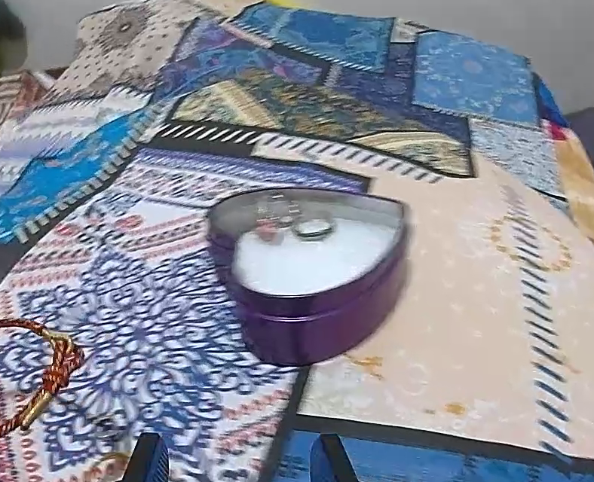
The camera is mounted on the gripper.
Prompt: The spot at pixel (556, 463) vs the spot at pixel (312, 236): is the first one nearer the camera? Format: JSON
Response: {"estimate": true}

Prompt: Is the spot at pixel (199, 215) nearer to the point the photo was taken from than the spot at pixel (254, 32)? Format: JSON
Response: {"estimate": true}

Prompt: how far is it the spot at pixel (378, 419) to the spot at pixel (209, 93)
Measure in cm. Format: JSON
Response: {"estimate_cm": 30.9}

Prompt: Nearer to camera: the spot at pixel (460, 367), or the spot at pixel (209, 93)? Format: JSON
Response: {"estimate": "spot at pixel (460, 367)"}

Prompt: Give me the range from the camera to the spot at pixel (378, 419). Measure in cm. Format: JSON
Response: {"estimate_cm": 16.0}

